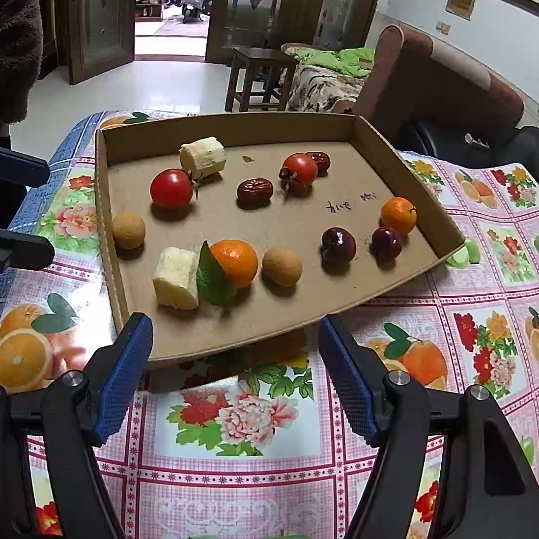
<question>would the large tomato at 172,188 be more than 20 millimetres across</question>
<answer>yes</answer>
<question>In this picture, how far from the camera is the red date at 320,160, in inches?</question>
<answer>Approximately 11.2 inches.</answer>
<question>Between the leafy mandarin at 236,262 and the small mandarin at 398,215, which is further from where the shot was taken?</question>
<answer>The small mandarin is further.</answer>
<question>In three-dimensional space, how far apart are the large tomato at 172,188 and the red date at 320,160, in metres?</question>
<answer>Just about 0.151 metres.</answer>
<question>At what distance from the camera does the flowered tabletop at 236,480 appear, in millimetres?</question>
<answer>That's 128 millimetres.</answer>
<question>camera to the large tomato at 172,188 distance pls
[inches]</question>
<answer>Looks like 8.6 inches.</answer>
